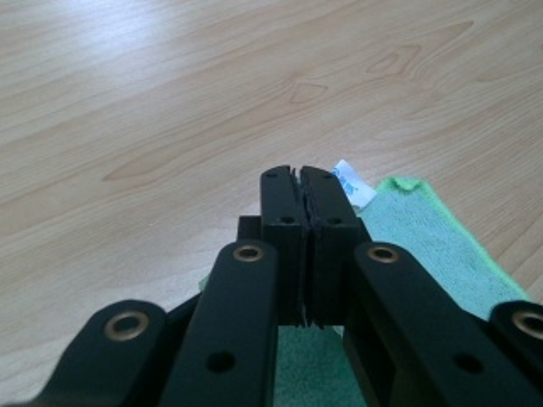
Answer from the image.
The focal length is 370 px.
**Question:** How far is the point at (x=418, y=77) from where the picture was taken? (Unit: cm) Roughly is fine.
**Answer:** 28 centimetres

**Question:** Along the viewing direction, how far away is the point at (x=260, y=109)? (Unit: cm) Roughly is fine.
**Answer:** 24 centimetres

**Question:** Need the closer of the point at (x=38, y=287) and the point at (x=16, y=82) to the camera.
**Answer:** the point at (x=38, y=287)

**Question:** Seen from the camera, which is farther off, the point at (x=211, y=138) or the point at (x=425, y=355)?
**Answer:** the point at (x=211, y=138)

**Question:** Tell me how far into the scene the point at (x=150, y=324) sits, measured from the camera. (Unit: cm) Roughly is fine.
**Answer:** 6 centimetres

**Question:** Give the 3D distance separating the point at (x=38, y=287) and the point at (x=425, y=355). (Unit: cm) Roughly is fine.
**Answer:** 17 centimetres

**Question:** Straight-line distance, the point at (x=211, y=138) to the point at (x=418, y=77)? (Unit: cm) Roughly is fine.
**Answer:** 17 centimetres

